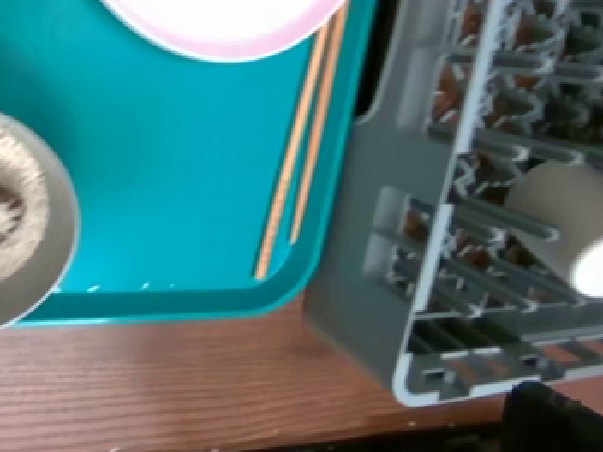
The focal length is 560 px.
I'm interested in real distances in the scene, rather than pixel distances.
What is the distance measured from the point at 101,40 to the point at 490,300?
392 mm

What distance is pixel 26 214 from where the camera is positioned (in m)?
0.278

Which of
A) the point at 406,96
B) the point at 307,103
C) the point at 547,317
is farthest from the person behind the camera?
the point at 547,317

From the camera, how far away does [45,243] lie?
28.6 centimetres

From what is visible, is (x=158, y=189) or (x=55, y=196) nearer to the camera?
(x=55, y=196)

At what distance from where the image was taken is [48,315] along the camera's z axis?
1.032 ft

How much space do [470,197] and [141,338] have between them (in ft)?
0.874

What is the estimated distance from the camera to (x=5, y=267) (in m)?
0.282

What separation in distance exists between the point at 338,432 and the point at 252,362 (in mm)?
124

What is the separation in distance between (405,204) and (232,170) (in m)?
0.110

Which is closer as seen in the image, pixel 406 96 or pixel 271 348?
pixel 406 96

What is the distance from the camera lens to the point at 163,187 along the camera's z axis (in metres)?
0.338

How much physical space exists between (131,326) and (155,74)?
16.4 centimetres

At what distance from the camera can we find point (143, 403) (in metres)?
0.385

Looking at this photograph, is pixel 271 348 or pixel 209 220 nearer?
pixel 209 220

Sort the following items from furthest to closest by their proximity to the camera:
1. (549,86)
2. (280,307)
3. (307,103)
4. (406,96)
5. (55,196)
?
(549,86), (280,307), (307,103), (406,96), (55,196)

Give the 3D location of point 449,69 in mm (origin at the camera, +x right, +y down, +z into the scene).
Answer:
(83, -89, 321)

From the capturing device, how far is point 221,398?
0.417m

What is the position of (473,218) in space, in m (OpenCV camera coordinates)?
(0.129, -0.006, 0.441)

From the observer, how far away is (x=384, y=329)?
357 millimetres

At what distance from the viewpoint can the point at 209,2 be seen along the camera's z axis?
0.310m

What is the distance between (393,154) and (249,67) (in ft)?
0.341

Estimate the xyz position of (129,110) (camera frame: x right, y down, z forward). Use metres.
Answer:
(-0.100, -0.067, 0.313)
